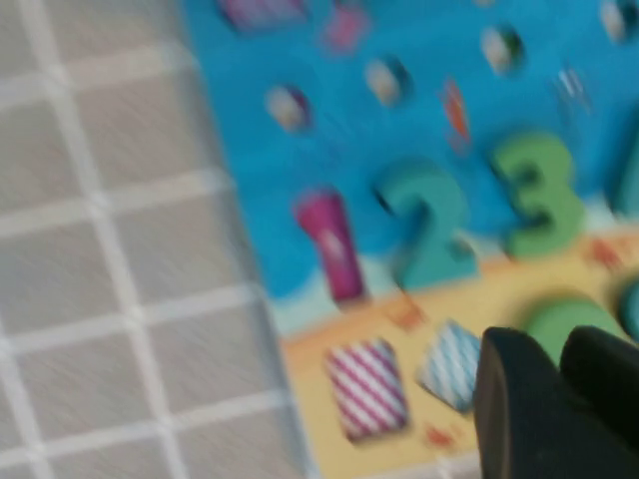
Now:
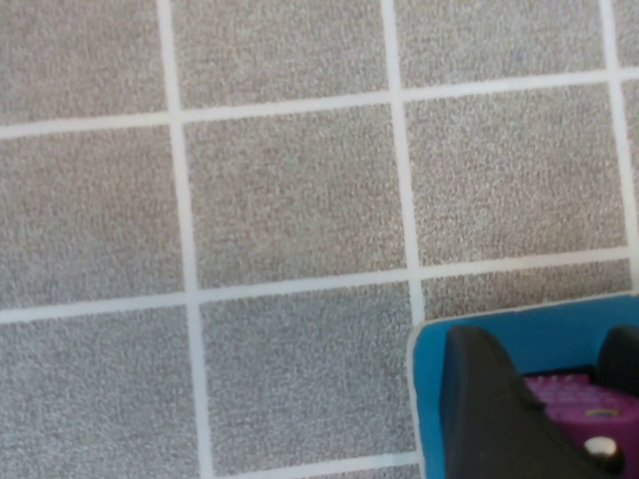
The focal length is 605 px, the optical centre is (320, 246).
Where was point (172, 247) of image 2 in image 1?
out of view
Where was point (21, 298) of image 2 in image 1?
out of view
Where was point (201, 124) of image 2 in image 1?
out of view
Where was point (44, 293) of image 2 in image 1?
out of view
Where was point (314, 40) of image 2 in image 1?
out of view
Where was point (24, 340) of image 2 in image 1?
out of view
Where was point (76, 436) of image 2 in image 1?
out of view
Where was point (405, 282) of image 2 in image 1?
out of view
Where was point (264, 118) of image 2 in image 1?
out of view
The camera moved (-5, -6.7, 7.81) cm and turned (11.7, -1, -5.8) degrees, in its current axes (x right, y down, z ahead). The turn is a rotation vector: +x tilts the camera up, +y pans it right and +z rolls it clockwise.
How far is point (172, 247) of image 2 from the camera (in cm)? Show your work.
In image 1: out of view, so can't triangulate
Depth by eye ≈ 13.7 cm
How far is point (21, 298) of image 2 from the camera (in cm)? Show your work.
In image 1: out of view, so can't triangulate
Depth by eye ≈ 13.6 cm
